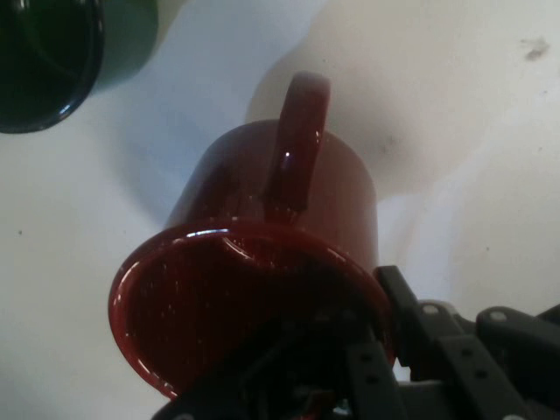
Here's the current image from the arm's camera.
1. What's the depth to the dark green mug? Measure in centimeters. No need to be exact. Digits only.
28
2. Checking: how far is the surface at [186, 127] from the surface at [146, 50]? Measure in centimeters. No need to be exact. Digits only.
4
3. What distance is the surface at [185, 337] from the camera at? Measure in centimeters. No need to be exact. Digits only.
20
4. Any red mug in view?
Yes
